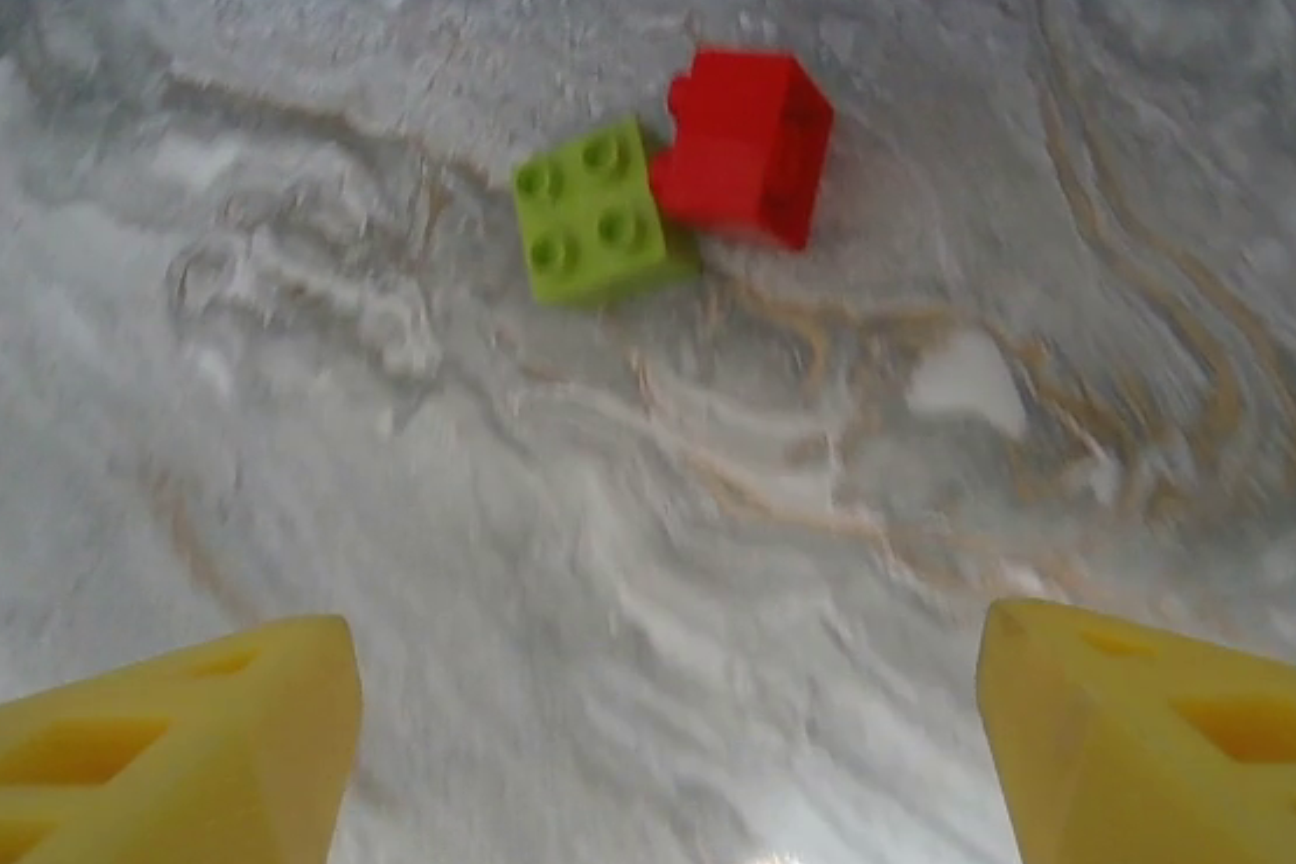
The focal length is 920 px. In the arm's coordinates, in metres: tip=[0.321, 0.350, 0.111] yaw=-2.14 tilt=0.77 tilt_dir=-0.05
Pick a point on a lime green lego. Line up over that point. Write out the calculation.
Lime green lego: pixel (598, 241)
Spot straight below the gripper: (876, 575)
Error right in the image ≈ -0.044 m
Error up in the image ≈ 0.065 m
Image right, in the arm's axes = (cos(yaw), sin(yaw)) = (cos(-2.14), sin(-2.14)) = (-0.539, -0.842)
Image up, in the arm's axes = (-sin(yaw), cos(yaw)) = (0.842, -0.539)
Move = error right × image right + error up × image up = -0.044 × (-0.539, -0.842) + 0.065 × (0.842, -0.539) = (0.078, 0.002) m
Target = tip + move = (0.321, 0.350) + (0.078, 0.002) = (0.399, 0.352) m
Distance to move = √(0.078² + 0.002²) = 0.078 m
Lined up already (within 0.02 m)? 0.078 ≥ 0.02, so no
